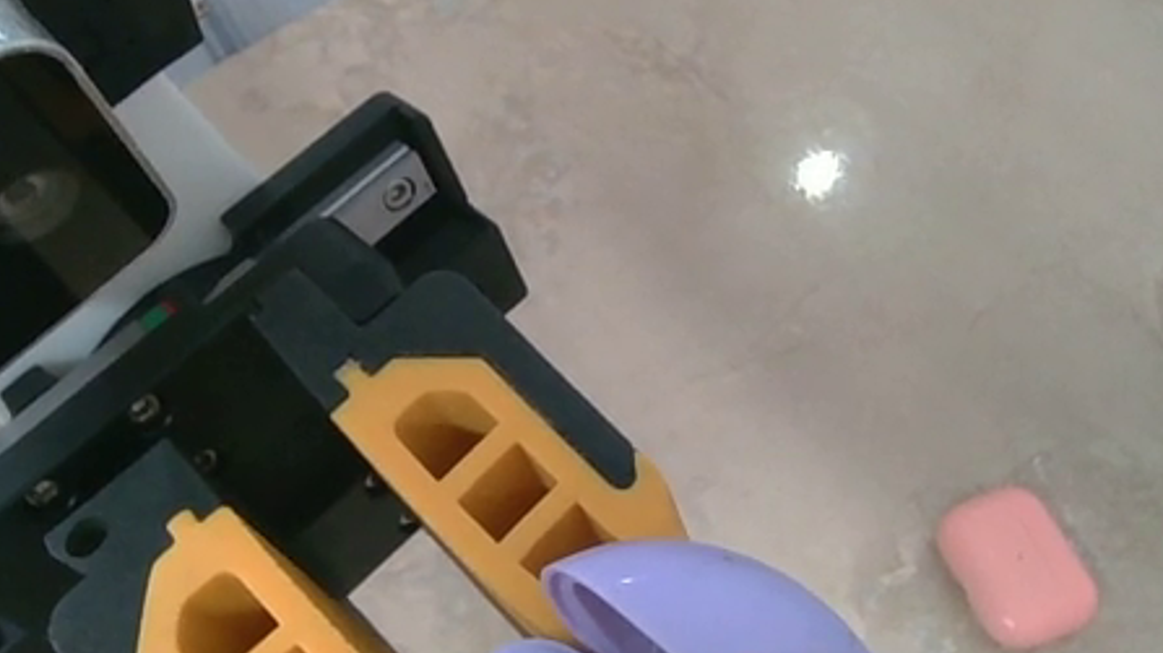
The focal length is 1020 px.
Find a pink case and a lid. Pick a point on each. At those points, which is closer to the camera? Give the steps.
Pink case: at (1029, 584), depth ≈ 38.7 cm
Lid: at (669, 610), depth ≈ 10.2 cm
Comparison: 10.2 < 38.7
Closer to the camera: lid
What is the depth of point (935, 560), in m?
0.417
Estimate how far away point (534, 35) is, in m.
0.610
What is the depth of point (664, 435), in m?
0.467
